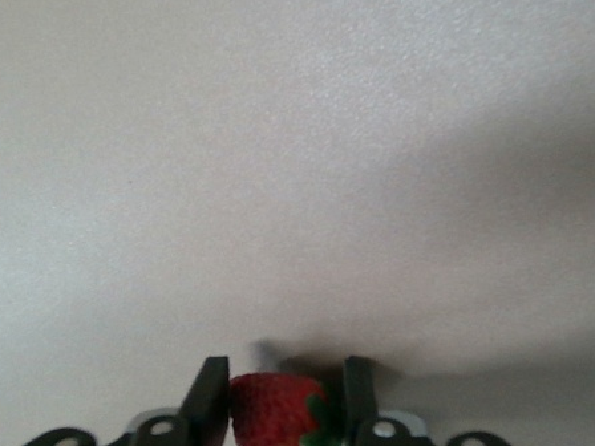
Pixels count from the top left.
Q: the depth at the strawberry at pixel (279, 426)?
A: About 143 mm
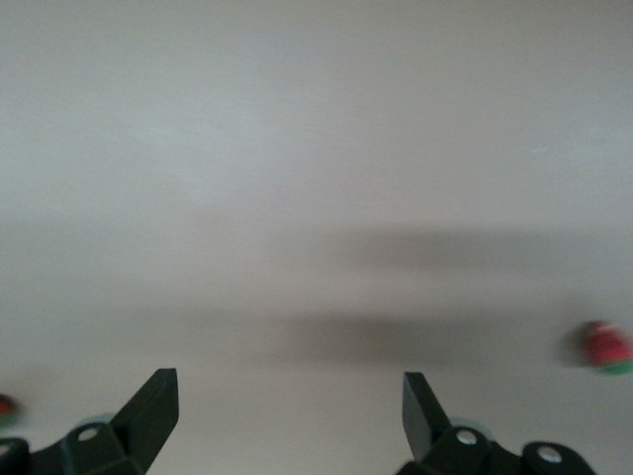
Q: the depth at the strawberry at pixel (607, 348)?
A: About 275 mm
